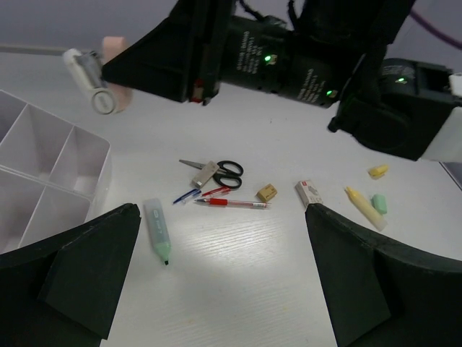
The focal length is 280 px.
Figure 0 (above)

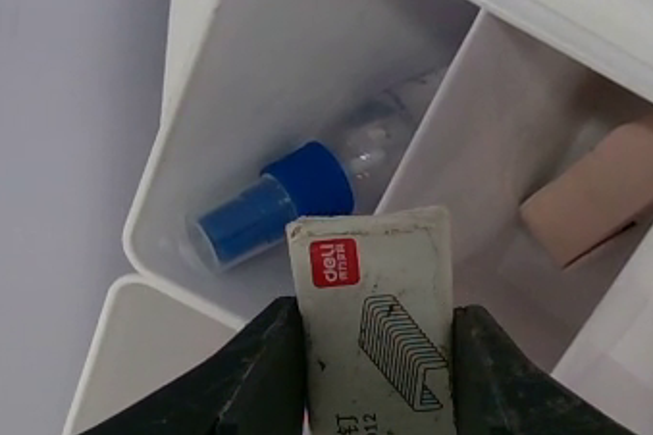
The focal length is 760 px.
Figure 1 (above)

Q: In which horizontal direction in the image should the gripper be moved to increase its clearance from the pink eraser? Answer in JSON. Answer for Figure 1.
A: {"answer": "left"}
